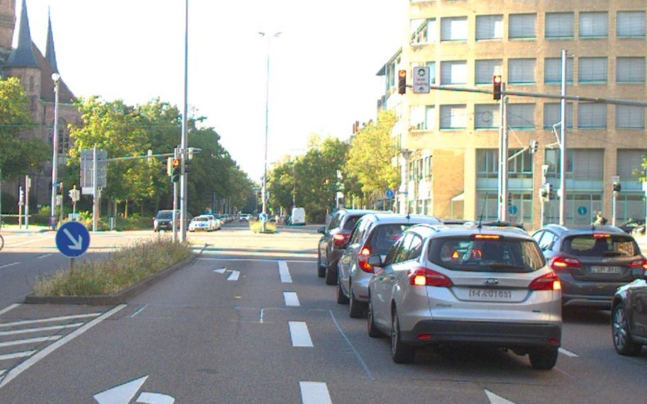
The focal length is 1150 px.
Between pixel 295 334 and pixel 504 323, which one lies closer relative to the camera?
pixel 504 323

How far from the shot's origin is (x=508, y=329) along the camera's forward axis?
39.1ft

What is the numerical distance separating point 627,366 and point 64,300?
30.1 ft

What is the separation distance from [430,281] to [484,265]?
1.86 feet

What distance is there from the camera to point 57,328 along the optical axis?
14876 mm

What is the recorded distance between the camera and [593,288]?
18373mm

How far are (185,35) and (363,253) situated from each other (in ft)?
94.2

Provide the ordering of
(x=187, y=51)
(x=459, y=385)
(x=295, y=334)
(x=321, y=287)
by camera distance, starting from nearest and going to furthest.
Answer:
(x=459, y=385), (x=295, y=334), (x=321, y=287), (x=187, y=51)

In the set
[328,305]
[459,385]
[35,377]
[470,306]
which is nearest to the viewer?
[35,377]

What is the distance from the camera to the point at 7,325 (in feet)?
50.0

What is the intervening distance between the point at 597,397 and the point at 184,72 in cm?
3628

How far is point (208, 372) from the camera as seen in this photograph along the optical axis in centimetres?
1135

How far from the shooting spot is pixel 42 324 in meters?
15.5

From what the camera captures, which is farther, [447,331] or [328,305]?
[328,305]

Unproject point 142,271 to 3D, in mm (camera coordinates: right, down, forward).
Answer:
(-3754, 1370, 23613)

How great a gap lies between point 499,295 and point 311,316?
633 cm

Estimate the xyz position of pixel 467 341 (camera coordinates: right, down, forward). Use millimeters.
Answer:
(1465, 1360, 11938)

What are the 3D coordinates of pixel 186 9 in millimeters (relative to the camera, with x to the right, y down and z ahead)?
(-5498, -7352, 45560)

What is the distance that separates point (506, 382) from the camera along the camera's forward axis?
38.1ft

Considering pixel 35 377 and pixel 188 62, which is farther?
pixel 188 62

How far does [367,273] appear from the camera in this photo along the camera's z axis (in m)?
17.6

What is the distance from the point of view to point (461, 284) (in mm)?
12103

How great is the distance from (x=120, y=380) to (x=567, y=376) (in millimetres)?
4738
